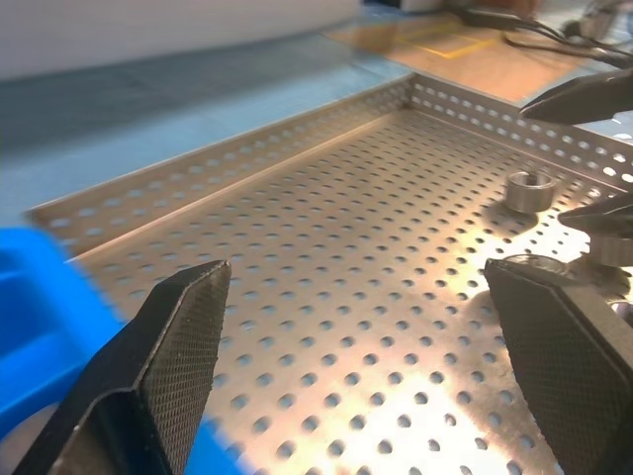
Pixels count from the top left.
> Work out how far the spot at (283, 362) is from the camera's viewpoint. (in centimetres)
18.0 centimetres.
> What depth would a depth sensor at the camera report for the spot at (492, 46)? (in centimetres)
71.6 centimetres.
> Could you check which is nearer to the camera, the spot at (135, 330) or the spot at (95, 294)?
The spot at (135, 330).
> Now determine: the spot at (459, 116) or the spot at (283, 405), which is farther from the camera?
The spot at (459, 116).
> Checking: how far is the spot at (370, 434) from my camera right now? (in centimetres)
16.3 centimetres.
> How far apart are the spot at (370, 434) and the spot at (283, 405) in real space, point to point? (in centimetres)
3.9 centimetres.
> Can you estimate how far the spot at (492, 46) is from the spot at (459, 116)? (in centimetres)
42.1 centimetres.
